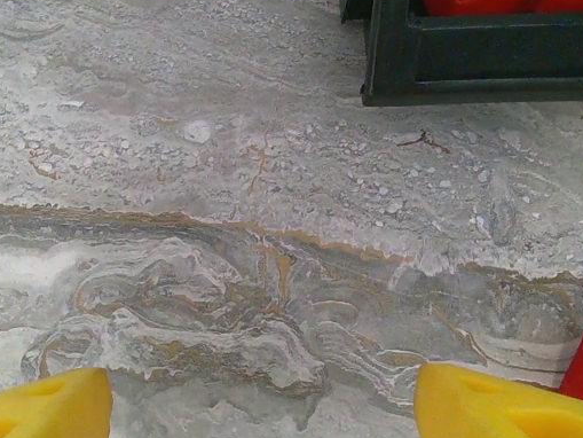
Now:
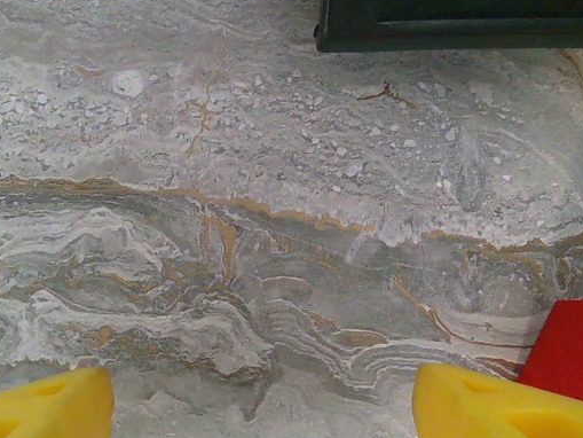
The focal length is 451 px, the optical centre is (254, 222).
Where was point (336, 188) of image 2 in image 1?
[379, 223]
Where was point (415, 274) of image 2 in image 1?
[452, 301]
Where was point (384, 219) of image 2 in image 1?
[422, 251]
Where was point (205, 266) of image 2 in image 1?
[263, 290]
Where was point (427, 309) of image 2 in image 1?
[464, 333]
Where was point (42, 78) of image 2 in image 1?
[126, 127]
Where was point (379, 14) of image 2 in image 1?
[417, 75]
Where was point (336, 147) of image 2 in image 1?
[378, 187]
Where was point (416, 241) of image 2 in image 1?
[452, 271]
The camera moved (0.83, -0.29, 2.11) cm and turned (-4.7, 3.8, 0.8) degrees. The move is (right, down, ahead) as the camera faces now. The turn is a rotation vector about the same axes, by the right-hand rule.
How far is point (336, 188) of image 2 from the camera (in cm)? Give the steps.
In image 1: (379, 223)
Lens distortion: small
With the camera's turn undone = (379, 223) rotated by (4.7, -3.8, -0.8) degrees = (347, 185)
Parallax in x = 347 - 336 = 11 px
Pixels from centre = 347 - 254 = 93 px
Depth = (focal length * move right - pixels from centre * move ahead) / parallax = (451 * 0.83 - 93 * 2.11) / 11 = (374.33 - 196.23) / 11 = 178.1 / 11 = 16.2 cm
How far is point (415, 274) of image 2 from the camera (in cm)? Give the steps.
In image 1: (452, 301)
Lens distortion: small
With the camera's turn undone = (452, 301) rotated by (4.7, -3.8, -0.8) degrees = (416, 259)
Parallax in y = 259 - 274 = -15 px
Pixels from centre = 259 - 222 = 37 px
Depth = (focal length * move down - pixels from centre * move ahead) / parallax = (451 * (-0.29) - 37 * 2.11) / (-15) = (-130.79 - 78.07) / (-15) = -208.86 / (-15) = 13.9 cm
